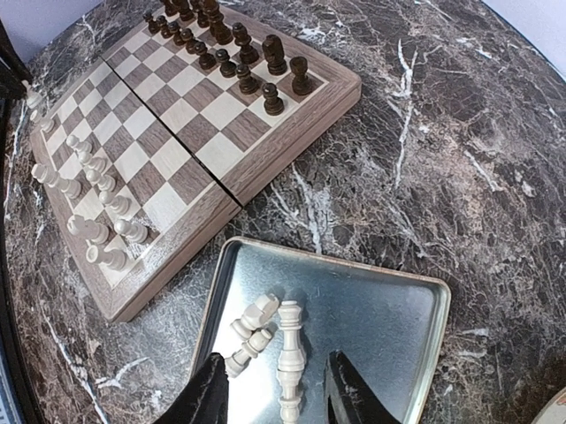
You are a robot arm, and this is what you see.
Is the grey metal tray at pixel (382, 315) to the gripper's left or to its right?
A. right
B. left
A
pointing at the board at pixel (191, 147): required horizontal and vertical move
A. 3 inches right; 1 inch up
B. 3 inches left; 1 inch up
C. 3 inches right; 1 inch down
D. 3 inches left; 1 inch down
B
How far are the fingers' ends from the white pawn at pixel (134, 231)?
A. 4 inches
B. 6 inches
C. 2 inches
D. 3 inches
B
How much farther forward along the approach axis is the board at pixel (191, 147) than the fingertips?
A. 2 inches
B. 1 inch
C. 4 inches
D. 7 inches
D
